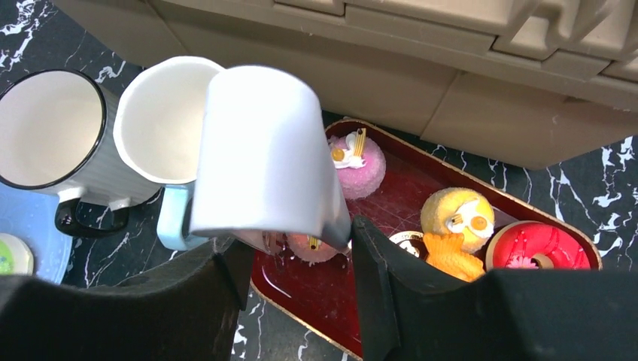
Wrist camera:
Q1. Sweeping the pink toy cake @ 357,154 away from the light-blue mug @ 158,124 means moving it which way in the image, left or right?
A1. Right

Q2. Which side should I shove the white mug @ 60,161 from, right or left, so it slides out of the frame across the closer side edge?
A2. Right

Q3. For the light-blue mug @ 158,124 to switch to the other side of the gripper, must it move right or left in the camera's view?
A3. Right

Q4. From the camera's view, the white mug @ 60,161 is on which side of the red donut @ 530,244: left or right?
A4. Left

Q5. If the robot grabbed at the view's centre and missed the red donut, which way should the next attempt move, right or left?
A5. Right

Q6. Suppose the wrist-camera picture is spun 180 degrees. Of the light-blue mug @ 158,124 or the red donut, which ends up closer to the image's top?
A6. The red donut

